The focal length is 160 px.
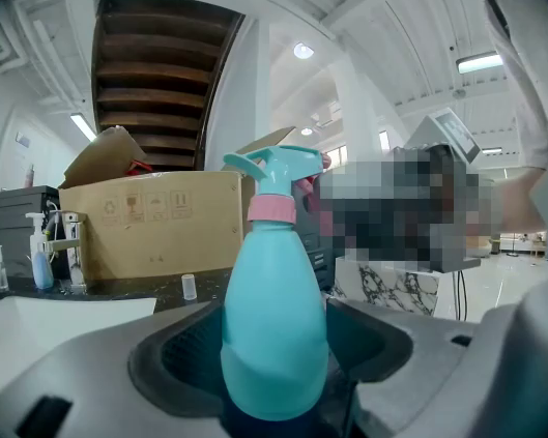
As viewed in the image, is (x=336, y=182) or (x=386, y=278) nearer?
(x=336, y=182)

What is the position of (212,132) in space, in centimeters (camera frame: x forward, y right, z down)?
(162.1, -70.0, -101.6)

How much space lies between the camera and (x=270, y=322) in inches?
2.53

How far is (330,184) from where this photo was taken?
0.354 feet

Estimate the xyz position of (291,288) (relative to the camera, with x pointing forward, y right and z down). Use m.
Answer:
(0.070, 0.009, 0.033)

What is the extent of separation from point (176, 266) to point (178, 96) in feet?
5.840

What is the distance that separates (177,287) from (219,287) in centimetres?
9.7

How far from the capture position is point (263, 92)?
2.536 ft

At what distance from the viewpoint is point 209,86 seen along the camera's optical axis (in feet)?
4.072

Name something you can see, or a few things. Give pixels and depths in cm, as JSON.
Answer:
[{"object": "pink collar", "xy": [271, 207], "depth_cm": 8.1}]

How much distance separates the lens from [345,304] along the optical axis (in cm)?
6.9

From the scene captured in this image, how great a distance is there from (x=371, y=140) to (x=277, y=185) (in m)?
1.333

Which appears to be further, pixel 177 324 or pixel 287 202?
pixel 287 202

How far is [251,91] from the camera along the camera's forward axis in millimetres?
798

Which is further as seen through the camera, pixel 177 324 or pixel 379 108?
pixel 379 108

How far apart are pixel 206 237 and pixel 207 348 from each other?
373 mm

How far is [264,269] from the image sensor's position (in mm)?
73

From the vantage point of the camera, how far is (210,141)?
1.700m
